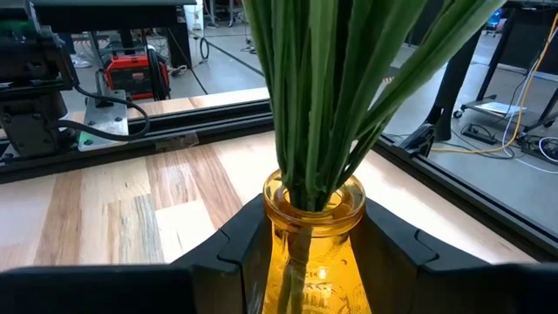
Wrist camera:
How far is the spot at <508, 150> located from the spot at <373, 112>? (Unit: m) Leave out the unit.
=> 2.833
How far is the spot at <406, 224> from where the picture was taken? (Unit: m) Leave out the unit.
=> 0.077
what depth is the spot at <373, 112> at
(Unit: m) Leave out the unit.
=> 0.070
